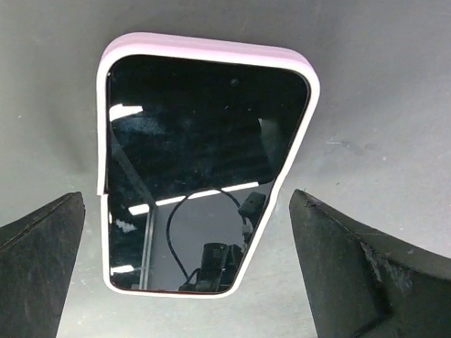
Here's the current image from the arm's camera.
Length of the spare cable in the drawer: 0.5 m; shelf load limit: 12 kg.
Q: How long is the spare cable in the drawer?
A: The spare cable in the drawer is 0.5 m long.
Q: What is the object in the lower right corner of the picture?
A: It is a dark gripper finger with a pointed tip.
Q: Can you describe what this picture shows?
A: A glossy black, phone-like object with a pale pink edge lies on a grey surface between two dark gripper fingers.
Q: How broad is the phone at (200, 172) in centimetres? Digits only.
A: 7.7
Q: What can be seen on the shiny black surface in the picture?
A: It shows mirror-like reflections, including bright light streaks and a dark curved cable.
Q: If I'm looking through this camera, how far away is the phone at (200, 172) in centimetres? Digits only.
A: 14.7
